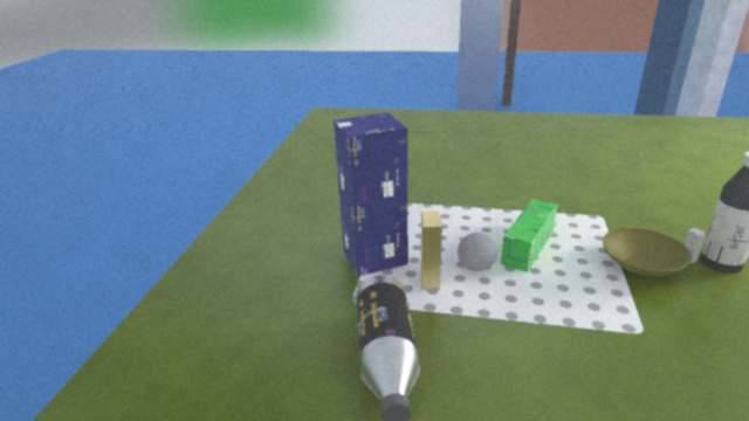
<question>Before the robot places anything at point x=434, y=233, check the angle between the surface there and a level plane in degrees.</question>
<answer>90°</answer>
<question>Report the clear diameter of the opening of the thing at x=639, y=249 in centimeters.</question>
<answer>11.0 cm</answer>
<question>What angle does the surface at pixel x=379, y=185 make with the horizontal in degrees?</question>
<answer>90°</answer>
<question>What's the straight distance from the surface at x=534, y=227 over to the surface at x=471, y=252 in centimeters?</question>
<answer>11.1 cm</answer>
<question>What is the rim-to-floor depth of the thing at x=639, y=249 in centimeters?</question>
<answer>3.0 cm</answer>
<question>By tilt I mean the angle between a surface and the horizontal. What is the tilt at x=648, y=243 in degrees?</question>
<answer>39°</answer>
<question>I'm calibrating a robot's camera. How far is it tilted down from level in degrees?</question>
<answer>29°</answer>
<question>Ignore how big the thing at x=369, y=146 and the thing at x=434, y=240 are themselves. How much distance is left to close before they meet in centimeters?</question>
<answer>2.7 cm</answer>
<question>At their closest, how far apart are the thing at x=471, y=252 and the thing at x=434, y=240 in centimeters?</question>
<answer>3.0 cm</answer>
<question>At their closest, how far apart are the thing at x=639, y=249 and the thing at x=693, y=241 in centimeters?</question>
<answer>0.9 cm</answer>
